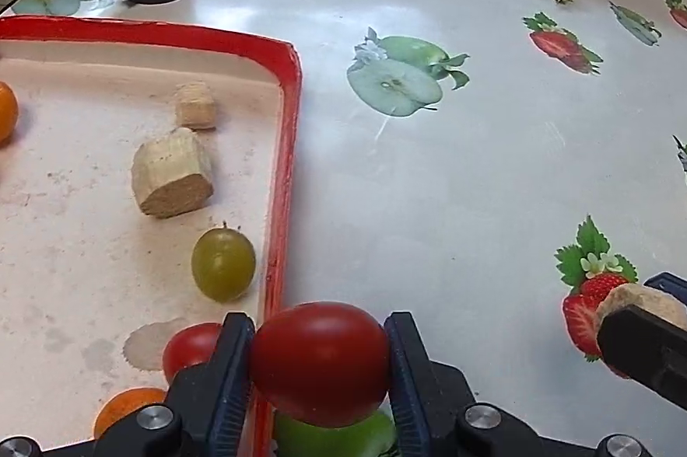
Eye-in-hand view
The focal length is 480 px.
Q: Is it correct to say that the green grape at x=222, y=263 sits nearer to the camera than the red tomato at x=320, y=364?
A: no
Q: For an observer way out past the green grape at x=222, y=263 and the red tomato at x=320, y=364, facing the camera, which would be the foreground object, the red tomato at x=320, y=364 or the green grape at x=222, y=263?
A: the green grape
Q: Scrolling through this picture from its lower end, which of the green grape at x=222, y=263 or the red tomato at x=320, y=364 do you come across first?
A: the red tomato
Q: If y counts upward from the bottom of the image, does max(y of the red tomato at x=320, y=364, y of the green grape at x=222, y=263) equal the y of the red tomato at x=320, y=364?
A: no
